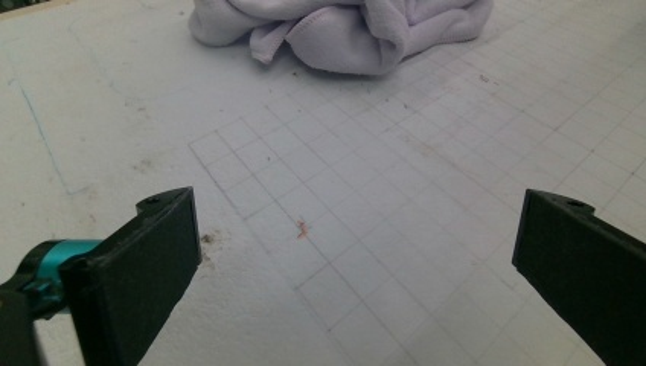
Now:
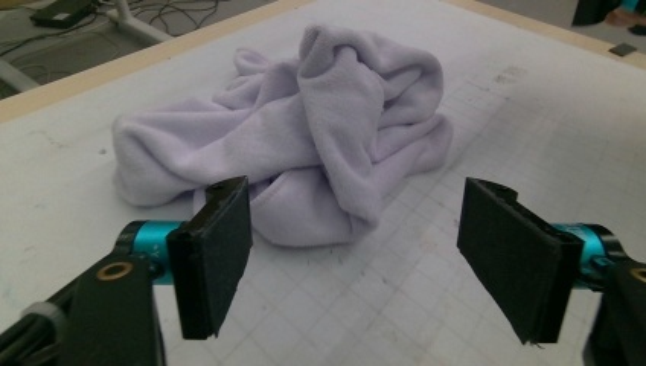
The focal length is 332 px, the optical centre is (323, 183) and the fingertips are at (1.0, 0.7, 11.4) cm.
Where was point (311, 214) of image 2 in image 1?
[347, 43]
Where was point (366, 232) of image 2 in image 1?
[393, 60]
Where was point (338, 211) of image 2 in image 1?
[371, 44]
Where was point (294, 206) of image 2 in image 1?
[333, 32]
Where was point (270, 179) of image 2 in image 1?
[315, 10]
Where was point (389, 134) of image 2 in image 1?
[428, 2]
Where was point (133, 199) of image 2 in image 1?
[203, 35]
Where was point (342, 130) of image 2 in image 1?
out of view
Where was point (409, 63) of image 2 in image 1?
out of view
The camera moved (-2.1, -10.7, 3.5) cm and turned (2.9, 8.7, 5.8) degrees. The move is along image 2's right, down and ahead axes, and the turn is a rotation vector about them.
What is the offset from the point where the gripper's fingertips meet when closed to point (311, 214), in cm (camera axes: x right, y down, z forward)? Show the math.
In image 1: (347, 43)
Lens distortion: small
Corrected for the turn = (347, 43) rotated by (-2.9, -8.7, -5.8) degrees = (283, 63)
Disparity in y = 63 - 214 = -151 px
Pixels from centre = 63 - 183 = -120 px
Depth = (focal length · move down - pixels from centre · move ahead) / disparity = (332 · (-10.7) - (-120) · 3.5) / (-151) = (-3552.4 - (-420)) / (-151) = -3132.4 / (-151) = 20.7 cm
Right of the camera = (x - centre x) · depth / focal length = (311 - 323) · 20.7 / 332 = -0.7 cm
Down from the camera = (y - centre y) · depth / focal length = (214 - 183) · 20.7 / 332 = 1.9 cm
From the fingertips = (right, down, depth) - fingertips = (-0.7, 1.9, 20.7) - (1.0, 0.7, 11.4) = (-1.7, 1.2, 9.3) cm
Between the fingers? no
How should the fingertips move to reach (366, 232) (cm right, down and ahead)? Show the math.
In image 1: (393, 60)
Lens distortion: small
Corrected for the turn = (393, 60) rotated by (-2.9, -8.7, -5.8) degrees = (329, 77)
Disparity in y = 77 - 232 = -155 px
Pixels from centre = 77 - 183 = -106 px
Depth = (focal length · move down - pixels from centre · move ahead) / disparity = (332 · (-10.7) - (-106) · 3.5) / (-155) = (-3552.4 - (-371)) / (-155) = -3181.4 / (-155) = 20.5 cm
Right of the camera = (x - centre x) · depth / focal length = (366 - 323) · 20.5 / 332 = 2.7 cm
Down from the camera = (y - centre y) · depth / focal length = (232 - 183) · 20.5 / 332 = 3.0 cm
From the fingertips = (right, down, depth) - fingertips = (2.7, 3.0, 20.5) - (1.0, 0.7, 11.4) = (1.7, 2.3, 9.1) cm
Between the fingers? no
